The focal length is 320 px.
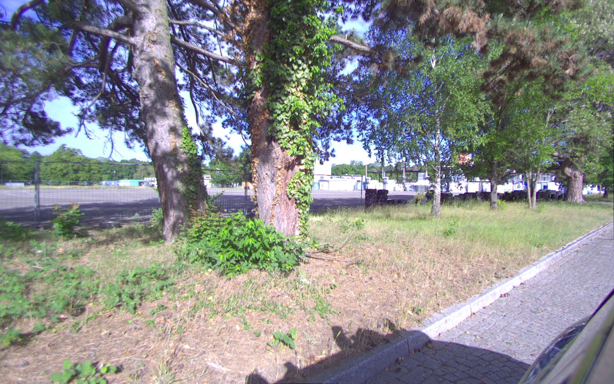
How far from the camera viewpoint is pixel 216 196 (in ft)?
35.6

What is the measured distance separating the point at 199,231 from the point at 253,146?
1.47m

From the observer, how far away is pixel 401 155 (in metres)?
13.2

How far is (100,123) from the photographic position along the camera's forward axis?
11.6m

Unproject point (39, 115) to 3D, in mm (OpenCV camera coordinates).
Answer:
(-8209, -2175, 9880)

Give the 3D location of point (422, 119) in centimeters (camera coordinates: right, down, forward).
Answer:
(489, -271, 1299)

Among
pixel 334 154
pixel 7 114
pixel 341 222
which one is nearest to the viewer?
pixel 341 222

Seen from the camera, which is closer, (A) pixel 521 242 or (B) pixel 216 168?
(A) pixel 521 242

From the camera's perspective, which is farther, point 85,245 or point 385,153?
point 385,153

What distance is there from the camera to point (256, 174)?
4761 millimetres

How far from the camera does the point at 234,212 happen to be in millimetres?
4690

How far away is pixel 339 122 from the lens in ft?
44.5

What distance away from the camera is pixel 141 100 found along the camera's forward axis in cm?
600

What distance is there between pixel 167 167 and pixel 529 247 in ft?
25.3

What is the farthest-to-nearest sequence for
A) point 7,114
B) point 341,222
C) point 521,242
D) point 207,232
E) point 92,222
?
point 92,222 → point 7,114 → point 341,222 → point 521,242 → point 207,232

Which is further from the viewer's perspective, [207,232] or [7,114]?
[7,114]

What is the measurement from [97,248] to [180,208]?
5.34ft

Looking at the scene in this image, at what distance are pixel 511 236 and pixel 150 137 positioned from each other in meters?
8.00

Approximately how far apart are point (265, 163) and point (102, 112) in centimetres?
938

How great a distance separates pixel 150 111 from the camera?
19.2ft

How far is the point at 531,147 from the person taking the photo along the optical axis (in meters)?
16.3

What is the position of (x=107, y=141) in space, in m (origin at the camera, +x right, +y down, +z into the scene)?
(-6.79, -1.56, 11.05)

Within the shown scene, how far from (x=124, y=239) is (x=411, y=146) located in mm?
10740
